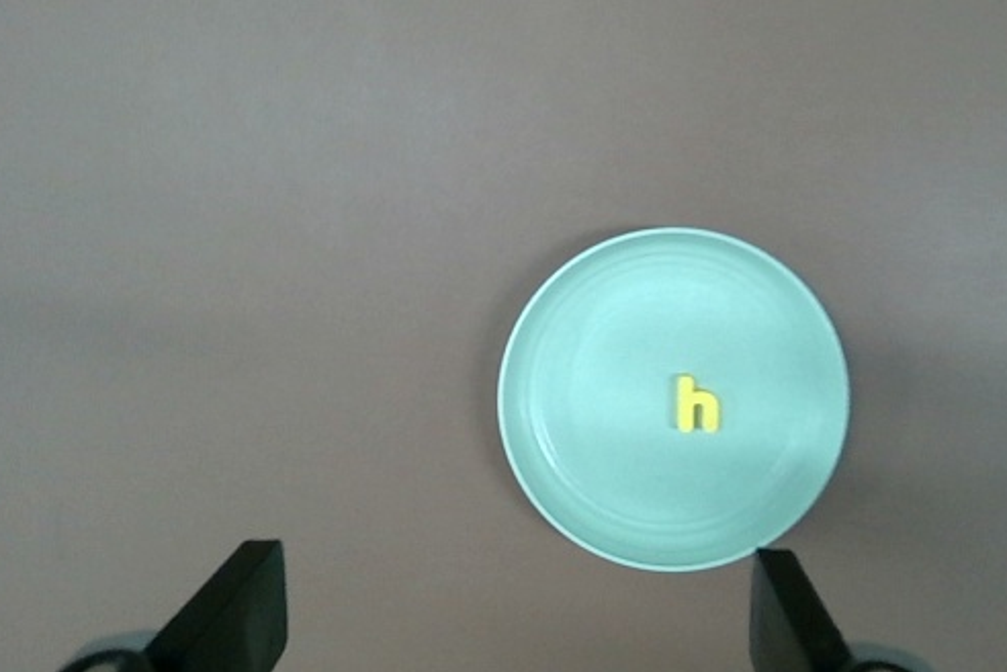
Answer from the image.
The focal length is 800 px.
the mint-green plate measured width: 19.9 cm
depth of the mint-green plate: 47.4 cm
